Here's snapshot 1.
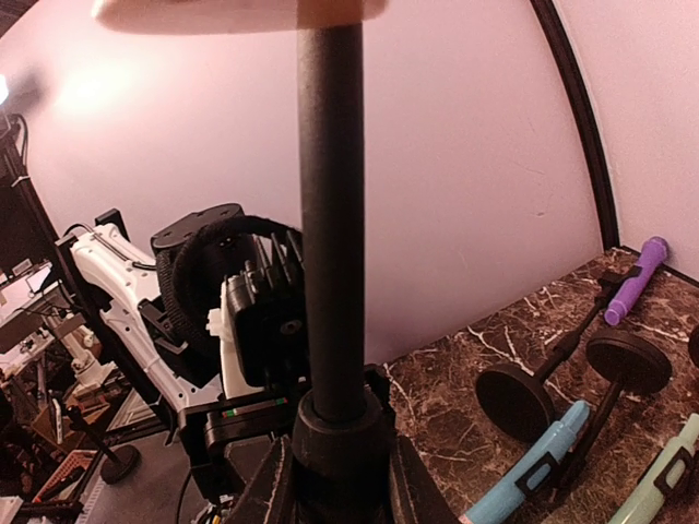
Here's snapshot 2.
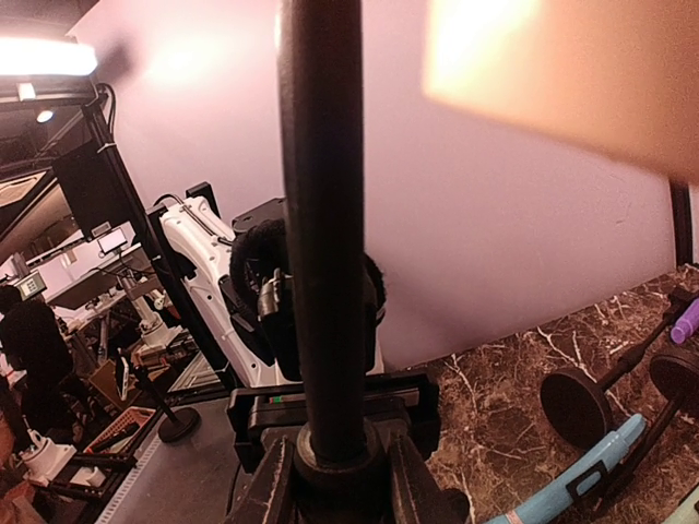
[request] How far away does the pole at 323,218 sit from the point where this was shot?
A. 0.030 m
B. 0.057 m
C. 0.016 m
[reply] B.
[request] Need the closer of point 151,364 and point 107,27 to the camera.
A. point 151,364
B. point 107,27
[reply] B.
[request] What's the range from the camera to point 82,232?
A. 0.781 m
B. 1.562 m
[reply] A.
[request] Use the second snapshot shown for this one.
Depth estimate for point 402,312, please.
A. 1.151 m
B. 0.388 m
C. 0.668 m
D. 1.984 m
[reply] C.
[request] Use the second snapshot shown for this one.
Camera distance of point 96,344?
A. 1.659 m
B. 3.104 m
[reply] B.
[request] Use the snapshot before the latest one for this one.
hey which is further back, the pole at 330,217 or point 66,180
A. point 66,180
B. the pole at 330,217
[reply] A.
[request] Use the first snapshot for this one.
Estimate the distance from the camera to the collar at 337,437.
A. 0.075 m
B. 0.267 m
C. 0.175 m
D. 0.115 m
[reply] A.
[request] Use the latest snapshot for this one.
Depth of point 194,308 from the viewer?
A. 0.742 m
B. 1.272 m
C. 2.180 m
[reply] A.
